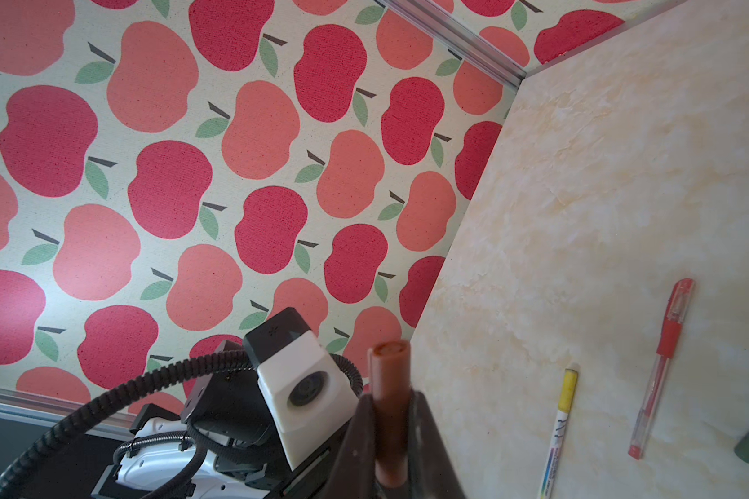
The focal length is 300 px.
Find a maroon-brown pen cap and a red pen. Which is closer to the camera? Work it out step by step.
Maroon-brown pen cap: pixel (389, 377), depth ≈ 8.3 cm
Red pen: pixel (662, 362), depth ≈ 26.5 cm
Depths: 8.3 < 26.5
Closer: maroon-brown pen cap
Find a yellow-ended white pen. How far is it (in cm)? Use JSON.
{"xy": [560, 428], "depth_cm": 31.8}
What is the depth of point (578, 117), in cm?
47.1
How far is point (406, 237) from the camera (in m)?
0.738
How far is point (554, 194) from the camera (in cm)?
46.0
